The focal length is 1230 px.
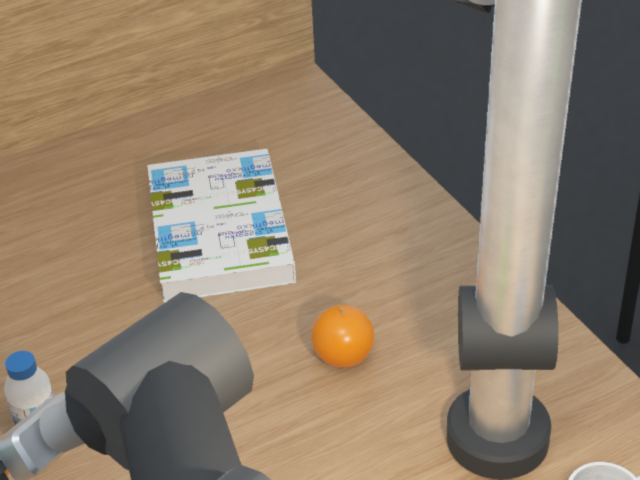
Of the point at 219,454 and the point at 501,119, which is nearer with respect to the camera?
the point at 219,454

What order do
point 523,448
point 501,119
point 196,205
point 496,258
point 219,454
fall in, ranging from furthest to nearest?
1. point 196,205
2. point 523,448
3. point 496,258
4. point 501,119
5. point 219,454

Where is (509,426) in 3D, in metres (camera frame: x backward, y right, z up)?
(-1.235, 0.191, -0.187)

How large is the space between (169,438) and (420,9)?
9.266 feet

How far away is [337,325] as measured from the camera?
1.348m

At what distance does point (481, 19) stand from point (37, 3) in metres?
2.083

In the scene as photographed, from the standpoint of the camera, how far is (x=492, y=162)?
1013 millimetres

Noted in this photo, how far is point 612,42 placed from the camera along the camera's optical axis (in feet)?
11.065

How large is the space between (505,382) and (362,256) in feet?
1.240

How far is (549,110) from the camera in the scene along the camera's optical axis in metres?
0.955

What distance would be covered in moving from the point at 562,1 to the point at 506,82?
85 millimetres

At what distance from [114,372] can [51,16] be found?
32.24 inches

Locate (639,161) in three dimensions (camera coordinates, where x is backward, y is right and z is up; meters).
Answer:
(-2.967, 0.771, 0.190)

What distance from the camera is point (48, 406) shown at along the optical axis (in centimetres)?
106.9

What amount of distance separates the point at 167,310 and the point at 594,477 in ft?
1.441

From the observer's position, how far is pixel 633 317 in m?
2.473

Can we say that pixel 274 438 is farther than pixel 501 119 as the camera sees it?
Yes

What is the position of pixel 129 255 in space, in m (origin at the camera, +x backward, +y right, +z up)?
(-1.548, -0.240, -0.020)

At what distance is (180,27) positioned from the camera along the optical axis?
173.8cm

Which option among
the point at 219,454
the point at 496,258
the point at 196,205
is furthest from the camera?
the point at 196,205

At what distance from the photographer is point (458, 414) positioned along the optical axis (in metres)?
1.281

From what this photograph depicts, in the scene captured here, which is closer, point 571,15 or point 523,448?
point 571,15

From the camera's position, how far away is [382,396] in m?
1.351
